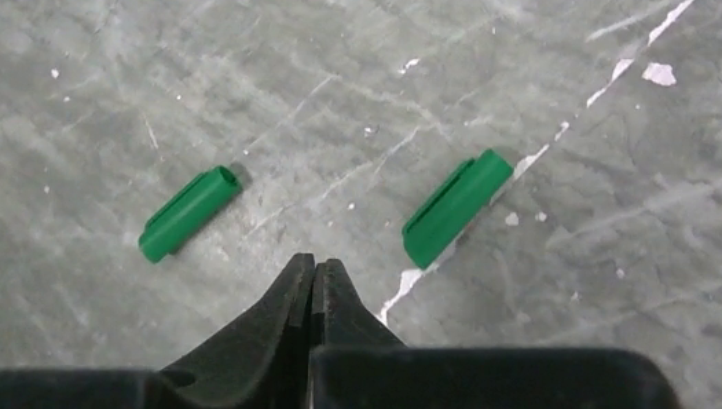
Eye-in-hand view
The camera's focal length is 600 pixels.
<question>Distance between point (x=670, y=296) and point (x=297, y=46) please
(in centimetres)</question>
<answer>About 14.1 cm</answer>
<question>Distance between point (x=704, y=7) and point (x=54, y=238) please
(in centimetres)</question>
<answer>About 23.6 cm</answer>
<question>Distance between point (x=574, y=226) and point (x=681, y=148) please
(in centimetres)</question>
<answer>About 3.8 cm</answer>
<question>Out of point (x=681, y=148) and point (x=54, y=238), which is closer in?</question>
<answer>Point (x=681, y=148)</answer>
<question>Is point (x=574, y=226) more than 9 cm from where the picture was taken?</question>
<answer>Yes</answer>
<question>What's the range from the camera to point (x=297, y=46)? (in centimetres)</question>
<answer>About 20.0 cm</answer>
